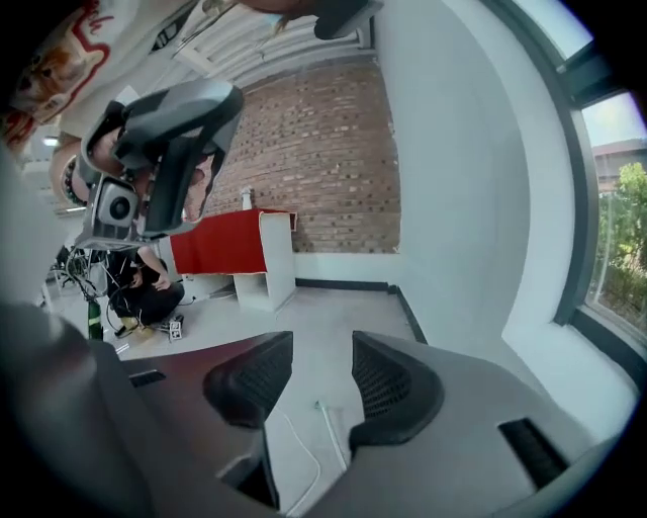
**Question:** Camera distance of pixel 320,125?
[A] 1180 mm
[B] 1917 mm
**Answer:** [A]

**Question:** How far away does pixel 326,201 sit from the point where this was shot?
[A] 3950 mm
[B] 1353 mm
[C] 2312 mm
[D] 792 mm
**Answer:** [B]

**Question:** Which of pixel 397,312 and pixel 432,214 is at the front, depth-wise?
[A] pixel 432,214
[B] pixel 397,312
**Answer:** [A]

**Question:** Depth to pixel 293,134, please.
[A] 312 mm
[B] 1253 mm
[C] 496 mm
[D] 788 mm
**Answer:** [B]

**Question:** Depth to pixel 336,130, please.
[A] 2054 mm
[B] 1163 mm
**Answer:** [B]

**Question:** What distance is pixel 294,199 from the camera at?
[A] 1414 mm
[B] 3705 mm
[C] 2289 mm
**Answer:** [A]

